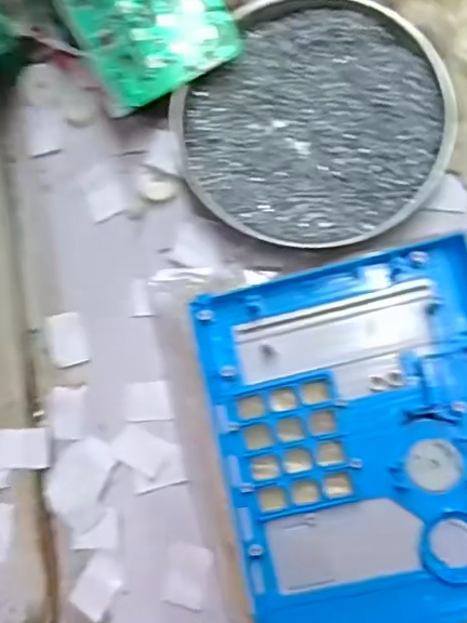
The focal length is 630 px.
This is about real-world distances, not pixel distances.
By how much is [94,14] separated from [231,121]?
86mm

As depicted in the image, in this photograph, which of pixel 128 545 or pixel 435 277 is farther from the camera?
pixel 128 545

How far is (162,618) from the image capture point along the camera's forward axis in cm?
31.2

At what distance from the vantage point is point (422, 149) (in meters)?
0.318

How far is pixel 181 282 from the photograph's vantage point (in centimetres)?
31.3

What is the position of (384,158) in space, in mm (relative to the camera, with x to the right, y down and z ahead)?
(77, -78, 325)

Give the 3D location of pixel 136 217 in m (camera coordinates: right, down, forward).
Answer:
(-0.054, -0.052, 0.354)

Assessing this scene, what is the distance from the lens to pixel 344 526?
28.2 cm

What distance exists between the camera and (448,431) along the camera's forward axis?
28.0cm

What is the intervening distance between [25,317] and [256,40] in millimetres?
198

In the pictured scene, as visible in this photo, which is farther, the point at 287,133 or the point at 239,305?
the point at 287,133

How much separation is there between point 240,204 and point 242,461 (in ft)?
0.434

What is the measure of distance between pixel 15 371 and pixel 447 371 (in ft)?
0.728

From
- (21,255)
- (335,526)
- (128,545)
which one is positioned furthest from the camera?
(21,255)

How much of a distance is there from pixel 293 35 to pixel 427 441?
8.79 inches

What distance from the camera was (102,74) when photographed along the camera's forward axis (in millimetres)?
320

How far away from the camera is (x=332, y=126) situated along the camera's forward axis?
0.337m

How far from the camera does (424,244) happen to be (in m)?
0.286

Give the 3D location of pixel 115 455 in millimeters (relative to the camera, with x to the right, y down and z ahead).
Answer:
(-63, 76, 328)

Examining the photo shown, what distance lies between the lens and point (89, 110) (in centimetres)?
36.3

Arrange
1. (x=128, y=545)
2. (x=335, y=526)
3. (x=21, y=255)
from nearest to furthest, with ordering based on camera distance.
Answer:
1. (x=335, y=526)
2. (x=128, y=545)
3. (x=21, y=255)

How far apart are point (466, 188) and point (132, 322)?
0.628 ft
